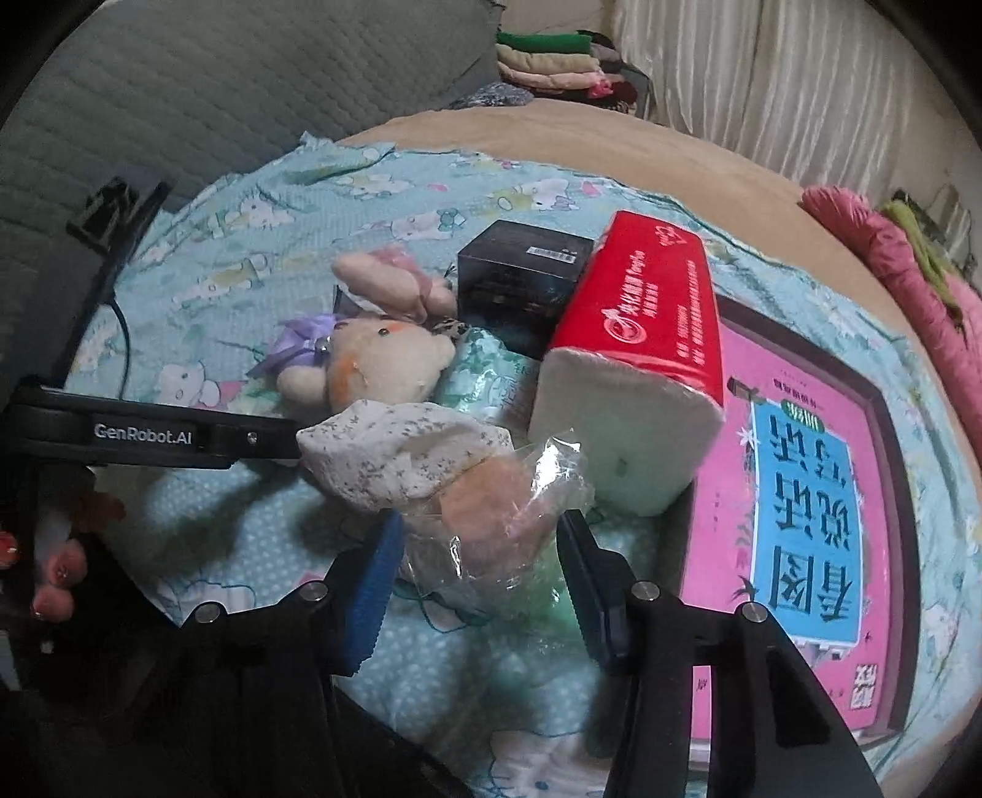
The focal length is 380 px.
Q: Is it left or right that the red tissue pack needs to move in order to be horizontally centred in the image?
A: left
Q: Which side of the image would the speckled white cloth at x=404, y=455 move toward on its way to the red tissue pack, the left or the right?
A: right
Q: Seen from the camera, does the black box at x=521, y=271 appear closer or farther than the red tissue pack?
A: farther
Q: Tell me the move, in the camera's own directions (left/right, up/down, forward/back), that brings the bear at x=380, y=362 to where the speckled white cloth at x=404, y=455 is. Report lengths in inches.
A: right by 0.6, down by 1.4 and back by 0.9
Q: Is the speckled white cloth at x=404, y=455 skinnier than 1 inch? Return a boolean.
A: false
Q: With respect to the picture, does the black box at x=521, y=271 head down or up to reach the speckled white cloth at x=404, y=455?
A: down
